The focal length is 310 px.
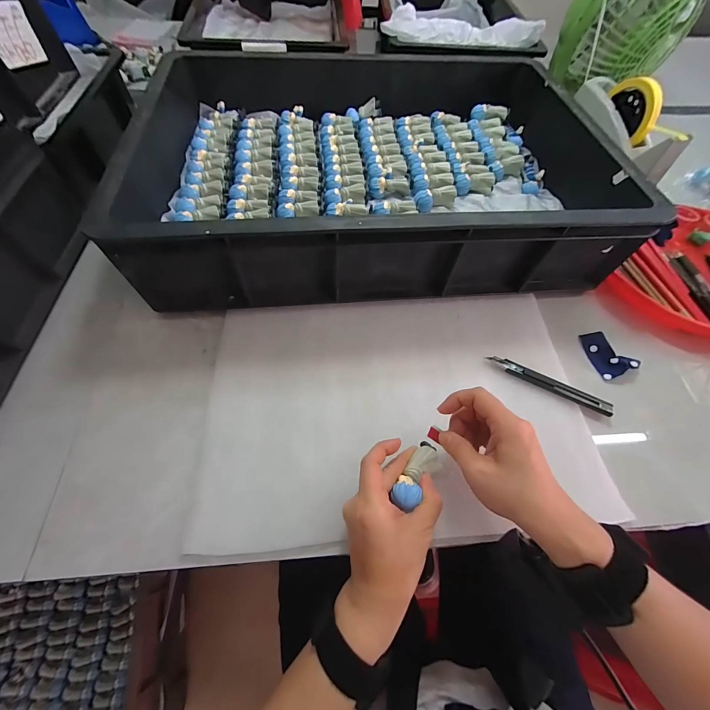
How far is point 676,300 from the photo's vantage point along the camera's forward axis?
0.417 metres

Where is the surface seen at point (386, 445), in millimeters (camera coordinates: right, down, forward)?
(28, 79, 268)

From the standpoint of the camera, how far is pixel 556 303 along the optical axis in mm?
429

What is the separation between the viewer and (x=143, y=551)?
262mm

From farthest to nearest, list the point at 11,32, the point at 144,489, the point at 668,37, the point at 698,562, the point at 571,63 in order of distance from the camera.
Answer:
the point at 571,63 > the point at 668,37 > the point at 698,562 > the point at 11,32 > the point at 144,489

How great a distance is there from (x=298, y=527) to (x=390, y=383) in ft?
0.553

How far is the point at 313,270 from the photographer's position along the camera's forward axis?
33.9 centimetres

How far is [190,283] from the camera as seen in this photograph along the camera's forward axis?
0.349 meters

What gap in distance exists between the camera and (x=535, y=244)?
1.127 ft

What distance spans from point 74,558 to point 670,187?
0.986m

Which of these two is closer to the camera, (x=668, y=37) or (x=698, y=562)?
(x=698, y=562)

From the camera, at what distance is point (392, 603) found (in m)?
0.221

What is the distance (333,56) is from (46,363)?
63.1 cm

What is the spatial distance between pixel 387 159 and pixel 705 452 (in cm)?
53.3

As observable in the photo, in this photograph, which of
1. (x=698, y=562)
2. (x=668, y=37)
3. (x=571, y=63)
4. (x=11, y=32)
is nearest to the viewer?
(x=11, y=32)

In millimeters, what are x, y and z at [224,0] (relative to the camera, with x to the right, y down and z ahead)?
(-327, -886, 766)

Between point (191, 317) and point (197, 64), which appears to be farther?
point (197, 64)

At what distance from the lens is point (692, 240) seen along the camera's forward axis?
0.486 m

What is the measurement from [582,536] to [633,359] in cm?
26.8

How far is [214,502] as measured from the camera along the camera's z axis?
28.3cm

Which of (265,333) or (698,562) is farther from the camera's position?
(698,562)

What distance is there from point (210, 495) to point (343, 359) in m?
0.188

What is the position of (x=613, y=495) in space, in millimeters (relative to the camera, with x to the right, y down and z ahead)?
(254, 138, 301)
